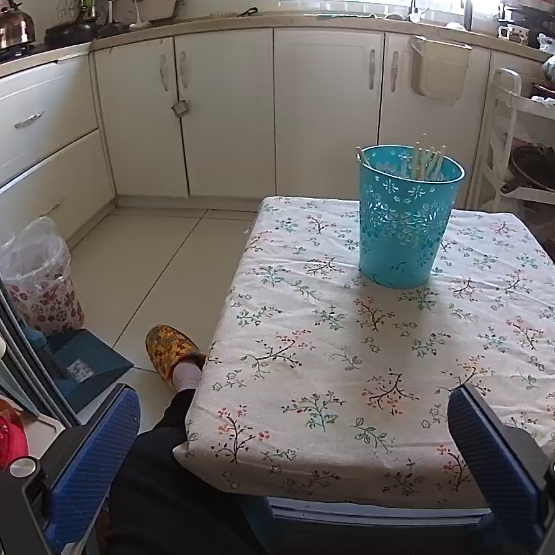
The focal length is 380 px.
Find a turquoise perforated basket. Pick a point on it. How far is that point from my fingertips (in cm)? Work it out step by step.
Where the fingertips would meet: at (291, 379), depth ≈ 13.1 cm
Turquoise perforated basket: at (410, 223), depth ≈ 42.6 cm
Ahead = object depth − fingertip depth = 42.6 − 13.1 = 29.5 cm
Right of the fingertips ≈ 13.7 cm
Down from the fingertips ≈ -10.0 cm
Straight-line distance = √(ahead² + right² + down²) = √(29.5² + 13.7² + (-10.0)²) = 34.0 cm
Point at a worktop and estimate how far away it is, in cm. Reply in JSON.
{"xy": [356, 373], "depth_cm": 37.6}
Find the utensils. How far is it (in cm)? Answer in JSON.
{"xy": [428, 162], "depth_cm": 47.3}
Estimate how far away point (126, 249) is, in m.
1.361
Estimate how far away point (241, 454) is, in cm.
29.9
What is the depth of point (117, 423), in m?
0.096
